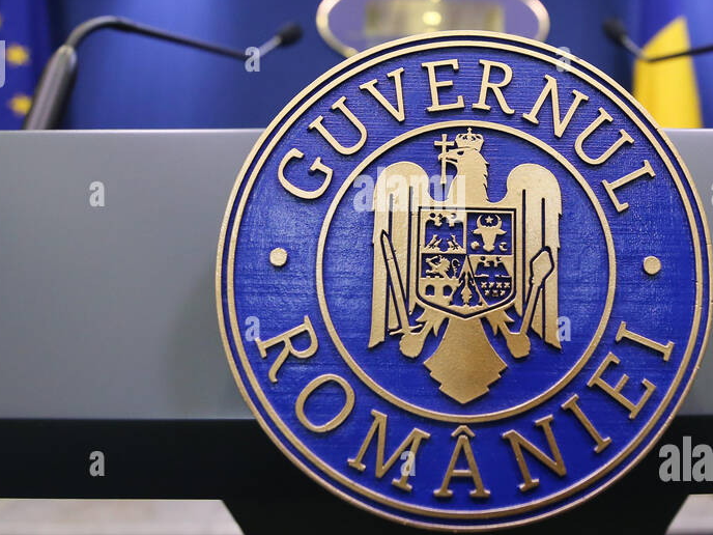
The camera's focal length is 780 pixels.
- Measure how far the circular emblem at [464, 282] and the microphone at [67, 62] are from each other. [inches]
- 17.7 in
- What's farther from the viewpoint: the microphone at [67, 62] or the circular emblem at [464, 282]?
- the microphone
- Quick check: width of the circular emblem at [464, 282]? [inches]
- 12.6 in
